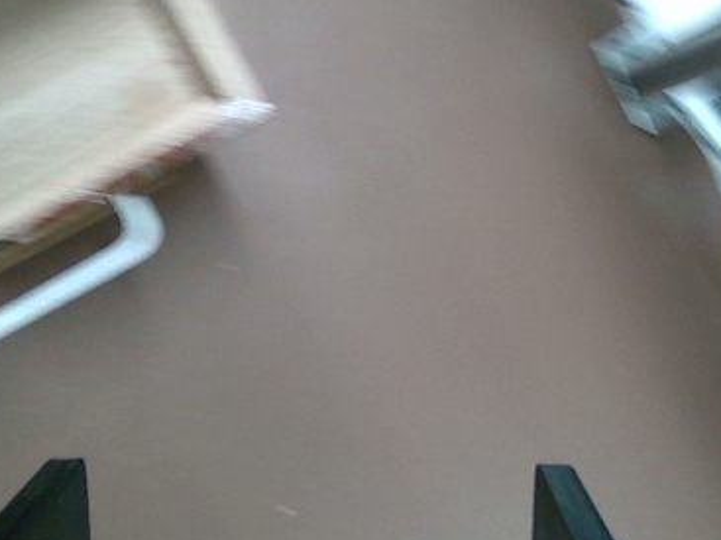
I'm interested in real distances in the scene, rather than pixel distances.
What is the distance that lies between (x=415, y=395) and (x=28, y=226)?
1.088 feet

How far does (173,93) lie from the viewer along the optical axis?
1.441 feet

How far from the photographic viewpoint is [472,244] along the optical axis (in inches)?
24.35

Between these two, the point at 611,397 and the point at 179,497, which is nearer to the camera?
the point at 179,497

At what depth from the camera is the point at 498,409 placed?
24.66 inches

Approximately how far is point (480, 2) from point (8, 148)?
0.386 m

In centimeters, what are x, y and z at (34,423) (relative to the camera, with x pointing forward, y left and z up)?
(54.6, 22.9, -10.7)

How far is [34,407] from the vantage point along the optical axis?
545 millimetres

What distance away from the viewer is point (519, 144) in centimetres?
62.6

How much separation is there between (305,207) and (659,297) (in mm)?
318

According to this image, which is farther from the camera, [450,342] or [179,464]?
[450,342]

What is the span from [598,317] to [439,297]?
14.3 cm

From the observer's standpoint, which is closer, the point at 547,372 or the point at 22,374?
the point at 22,374

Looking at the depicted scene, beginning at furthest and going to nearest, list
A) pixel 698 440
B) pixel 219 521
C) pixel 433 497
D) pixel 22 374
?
pixel 698 440 > pixel 433 497 > pixel 219 521 > pixel 22 374

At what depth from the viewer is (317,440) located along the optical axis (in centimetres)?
59.3

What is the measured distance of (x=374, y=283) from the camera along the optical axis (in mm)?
600

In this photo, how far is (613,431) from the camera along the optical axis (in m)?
0.650

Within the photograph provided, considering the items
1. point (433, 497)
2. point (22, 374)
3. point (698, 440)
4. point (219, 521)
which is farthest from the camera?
point (698, 440)

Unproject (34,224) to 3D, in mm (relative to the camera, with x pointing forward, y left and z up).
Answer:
(386, 166, 23)

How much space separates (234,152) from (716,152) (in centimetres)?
36.9

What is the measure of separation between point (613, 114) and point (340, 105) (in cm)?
24.1

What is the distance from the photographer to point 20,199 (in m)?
0.423

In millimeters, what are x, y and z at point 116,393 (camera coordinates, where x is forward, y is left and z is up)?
(558, 176, -88)
